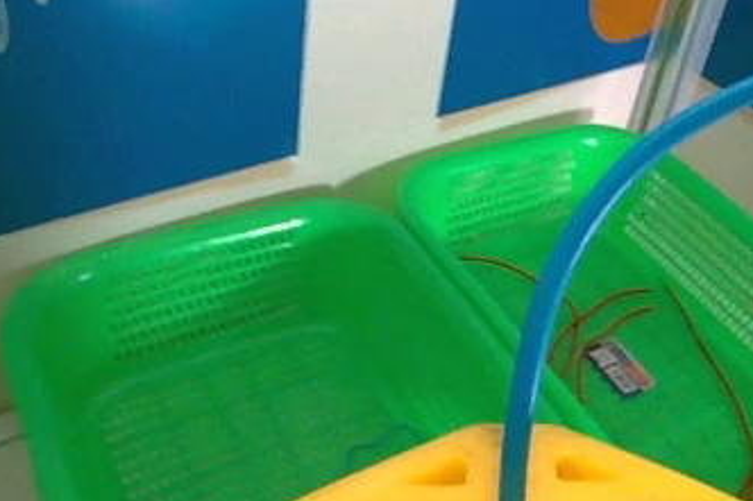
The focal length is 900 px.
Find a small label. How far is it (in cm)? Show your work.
Pixel: (613, 359)
Edge pixels: (596, 342), (644, 394)
Size in pixels = √((644 − 596)² + (394 − 342)²) = 71 px
Real size ≈ 5.5 cm
Distance = focal length × real size / size in pixels = 900 × 5.5 / 71 = 69.7 cm
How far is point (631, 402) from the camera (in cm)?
67.0
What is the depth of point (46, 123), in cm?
51.0
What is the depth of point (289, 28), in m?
0.583
